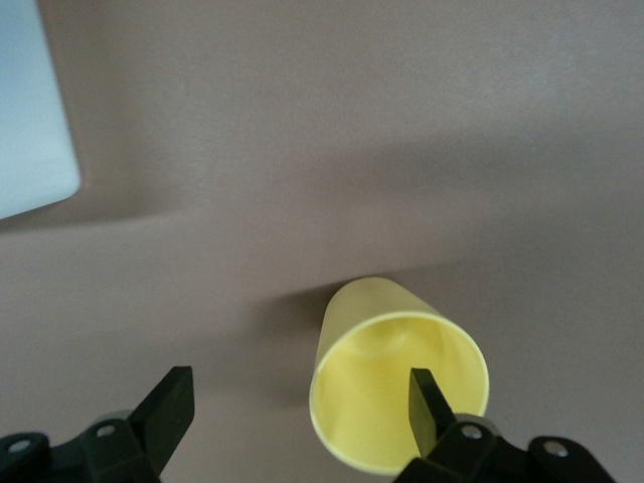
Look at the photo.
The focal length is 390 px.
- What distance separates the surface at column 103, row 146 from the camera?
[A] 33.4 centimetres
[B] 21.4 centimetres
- [B]
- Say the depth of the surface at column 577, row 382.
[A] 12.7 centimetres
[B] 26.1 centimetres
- [B]
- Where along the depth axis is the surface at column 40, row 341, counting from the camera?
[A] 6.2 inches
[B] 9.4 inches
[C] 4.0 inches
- [B]
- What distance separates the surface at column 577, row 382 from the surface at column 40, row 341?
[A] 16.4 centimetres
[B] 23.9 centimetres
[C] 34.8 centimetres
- [C]
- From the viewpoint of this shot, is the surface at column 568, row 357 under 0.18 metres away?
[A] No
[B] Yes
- [A]
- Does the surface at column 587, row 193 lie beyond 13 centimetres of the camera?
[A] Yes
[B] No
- [A]
